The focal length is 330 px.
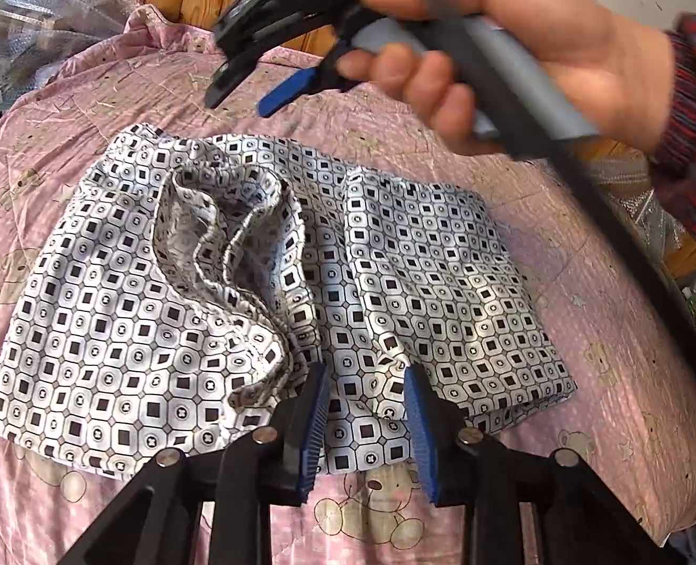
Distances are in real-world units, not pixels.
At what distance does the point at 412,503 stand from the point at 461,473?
0.101 m

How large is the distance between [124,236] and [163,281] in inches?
1.92

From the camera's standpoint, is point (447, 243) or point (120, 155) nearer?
point (120, 155)

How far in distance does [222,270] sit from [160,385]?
0.070 m

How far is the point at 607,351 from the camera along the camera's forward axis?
0.898 feet

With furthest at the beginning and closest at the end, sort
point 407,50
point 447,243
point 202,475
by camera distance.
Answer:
point 447,243, point 407,50, point 202,475

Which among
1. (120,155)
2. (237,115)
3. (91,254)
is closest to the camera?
(91,254)

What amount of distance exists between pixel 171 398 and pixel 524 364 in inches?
8.82

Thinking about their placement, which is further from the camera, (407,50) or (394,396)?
(394,396)

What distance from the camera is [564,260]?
35.4 centimetres

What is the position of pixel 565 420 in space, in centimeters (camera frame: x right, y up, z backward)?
(17.3, -11.1, -20.1)

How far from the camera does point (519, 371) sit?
19.9 cm

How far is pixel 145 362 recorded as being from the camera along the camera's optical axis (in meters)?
0.145

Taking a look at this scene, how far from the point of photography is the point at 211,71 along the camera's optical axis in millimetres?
403

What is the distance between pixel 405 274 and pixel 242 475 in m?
0.185

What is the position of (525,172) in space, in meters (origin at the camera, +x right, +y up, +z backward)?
(0.321, 0.202, -0.509)

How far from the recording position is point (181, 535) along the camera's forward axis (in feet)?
0.153

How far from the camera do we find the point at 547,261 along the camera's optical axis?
1.103ft

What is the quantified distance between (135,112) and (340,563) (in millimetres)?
452

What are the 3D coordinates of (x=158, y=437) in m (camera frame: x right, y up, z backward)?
(-0.092, -0.074, -0.125)

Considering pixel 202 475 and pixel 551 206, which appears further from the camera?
pixel 551 206

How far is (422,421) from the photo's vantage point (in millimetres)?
88

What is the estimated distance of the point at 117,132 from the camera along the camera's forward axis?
0.258m
